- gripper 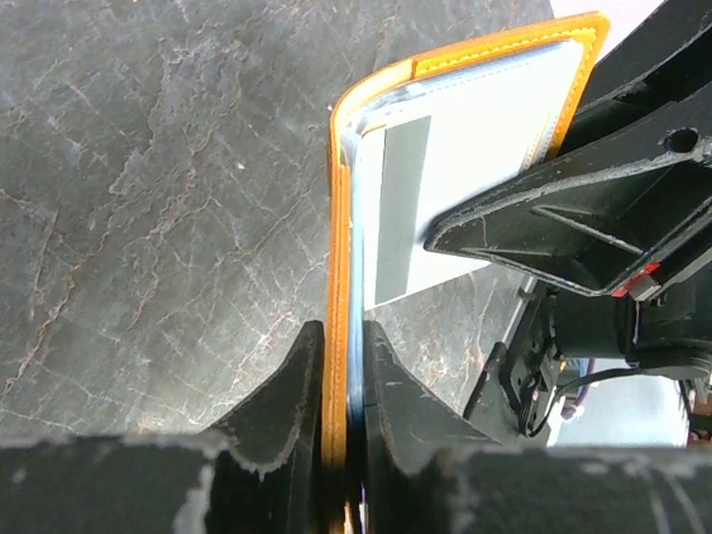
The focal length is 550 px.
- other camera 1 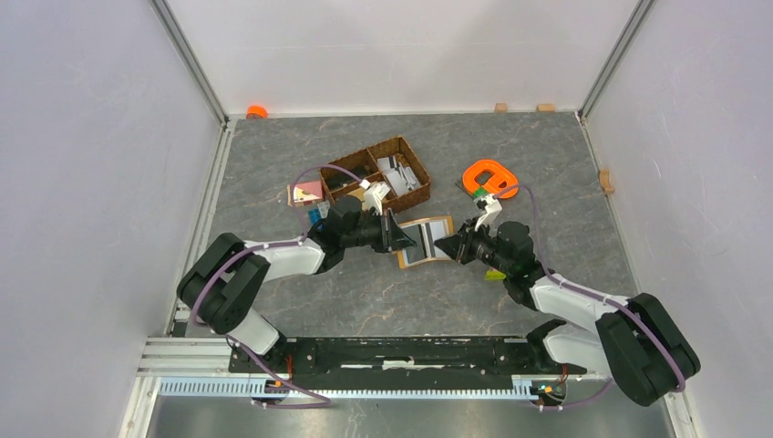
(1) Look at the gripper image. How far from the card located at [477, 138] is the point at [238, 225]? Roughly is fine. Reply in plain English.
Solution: Straight-line distance, the point at [238, 225] to the card located at [477, 138]: 0.12 m.
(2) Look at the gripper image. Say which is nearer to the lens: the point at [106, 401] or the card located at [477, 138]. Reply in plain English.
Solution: In the depth comparison of the point at [106, 401] and the card located at [477, 138], the closer one is the card located at [477, 138].
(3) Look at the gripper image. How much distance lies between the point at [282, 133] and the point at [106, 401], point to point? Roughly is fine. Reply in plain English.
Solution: Measured in 3D, the distance from the point at [282, 133] to the point at [106, 401] is 0.14 m.
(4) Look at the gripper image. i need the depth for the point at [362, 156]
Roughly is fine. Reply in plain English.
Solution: By my estimate, the point at [362, 156] is 0.14 m from the camera.
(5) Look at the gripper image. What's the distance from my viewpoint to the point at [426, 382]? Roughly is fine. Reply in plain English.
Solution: Measured from the camera, the point at [426, 382] is 0.34 m away.
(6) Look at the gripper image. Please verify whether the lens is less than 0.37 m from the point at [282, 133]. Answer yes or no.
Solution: Yes
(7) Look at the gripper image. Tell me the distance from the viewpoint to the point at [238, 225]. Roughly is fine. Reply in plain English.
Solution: The point at [238, 225] sits 0.24 m from the camera.
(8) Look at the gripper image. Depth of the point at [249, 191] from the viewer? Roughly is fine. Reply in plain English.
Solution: The distance between the lens and the point at [249, 191] is 0.24 m.
